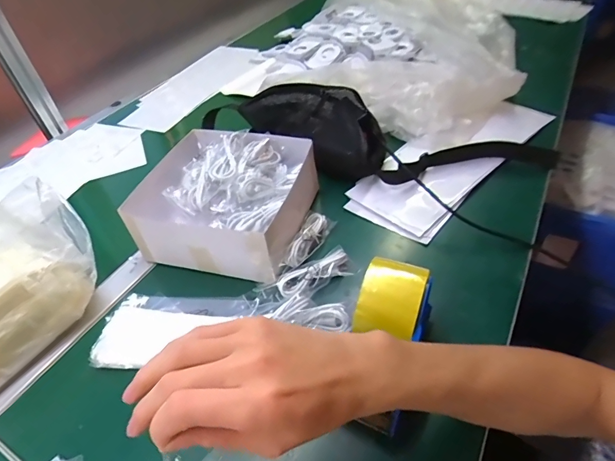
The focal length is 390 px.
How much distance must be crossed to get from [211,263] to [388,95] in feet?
1.453

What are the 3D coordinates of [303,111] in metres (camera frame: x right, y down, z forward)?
(-0.007, -0.218, 0.725)

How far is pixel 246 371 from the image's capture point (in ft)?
0.706

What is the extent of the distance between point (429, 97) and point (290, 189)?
1.047 feet

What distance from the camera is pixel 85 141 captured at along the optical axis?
2.680 ft

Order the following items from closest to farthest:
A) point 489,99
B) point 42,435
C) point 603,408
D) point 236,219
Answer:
point 603,408 < point 42,435 < point 236,219 < point 489,99

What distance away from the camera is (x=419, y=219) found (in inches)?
22.42

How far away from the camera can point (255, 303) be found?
0.485 meters

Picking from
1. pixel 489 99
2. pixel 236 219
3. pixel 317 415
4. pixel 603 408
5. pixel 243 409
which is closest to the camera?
pixel 243 409

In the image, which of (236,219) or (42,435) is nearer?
(42,435)

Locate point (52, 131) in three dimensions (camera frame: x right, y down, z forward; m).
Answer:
(-0.550, -0.213, 0.852)

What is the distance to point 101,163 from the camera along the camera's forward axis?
746mm

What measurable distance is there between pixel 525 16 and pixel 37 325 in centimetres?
134.6

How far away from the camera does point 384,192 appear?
0.604 m

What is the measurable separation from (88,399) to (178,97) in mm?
743

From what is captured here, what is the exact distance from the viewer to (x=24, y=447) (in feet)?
1.289

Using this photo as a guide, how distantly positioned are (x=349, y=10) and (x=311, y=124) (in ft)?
1.475

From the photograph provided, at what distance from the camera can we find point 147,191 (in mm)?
545

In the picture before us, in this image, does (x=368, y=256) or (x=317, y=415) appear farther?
(x=368, y=256)

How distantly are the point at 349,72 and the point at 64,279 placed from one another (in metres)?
0.572

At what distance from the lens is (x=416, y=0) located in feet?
3.334

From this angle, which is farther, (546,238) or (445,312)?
(546,238)

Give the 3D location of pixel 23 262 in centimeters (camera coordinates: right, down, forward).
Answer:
(-30.5, 3.4, 42.3)
